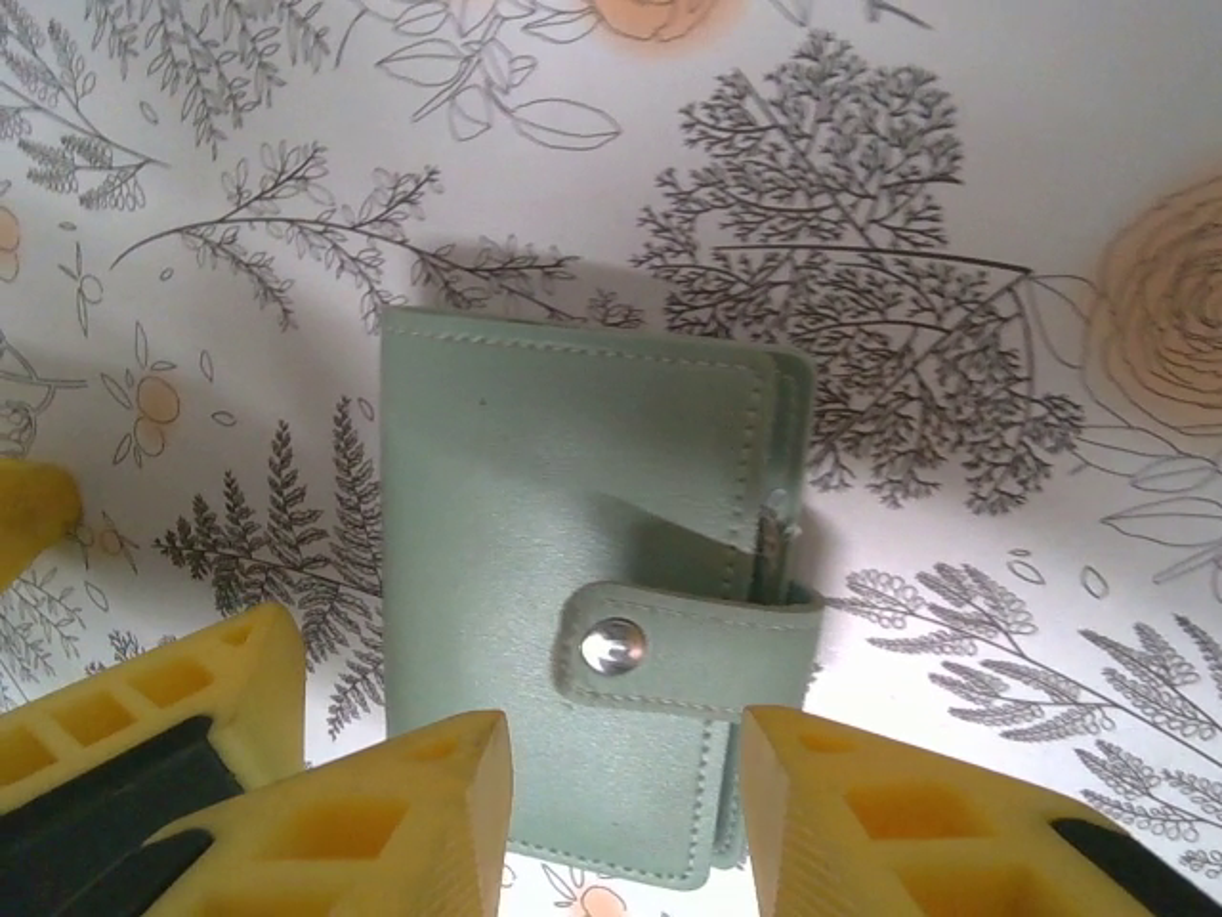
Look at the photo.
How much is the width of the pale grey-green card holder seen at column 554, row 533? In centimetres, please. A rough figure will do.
Probably around 8 cm.
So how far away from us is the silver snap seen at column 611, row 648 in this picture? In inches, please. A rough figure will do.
I'd estimate 5 in.
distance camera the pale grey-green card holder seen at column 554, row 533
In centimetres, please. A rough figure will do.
Looks like 13 cm.
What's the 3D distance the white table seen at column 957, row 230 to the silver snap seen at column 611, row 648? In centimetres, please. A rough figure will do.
It's about 9 cm.
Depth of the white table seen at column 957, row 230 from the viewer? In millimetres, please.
Maybe 118 mm.
